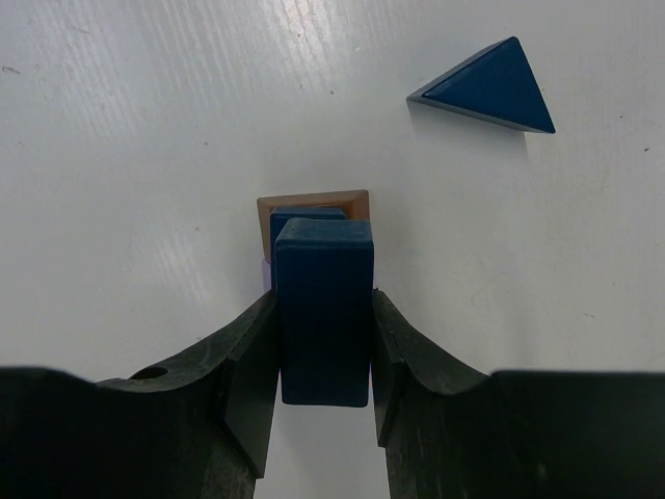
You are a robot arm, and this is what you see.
### Would a gripper starting at the right edge of the image have less or more risk of hitting the blue triangular block at pixel 493,87 than one at the left edge?
More

### With y growing downward, would a filter keeping objects whose y is smaller than the y of the blue triangular block at pixel 493,87 keep the dark blue block at pixel 324,262?
No

### From this camera angle, which side of the blue triangular block at pixel 493,87 should you avoid searching to find the dark blue block at pixel 324,262: left or right?
Right

### Compared with the blue triangular block at pixel 493,87, does the dark blue block at pixel 324,262 have more room between it and the photo's top edge?
Yes

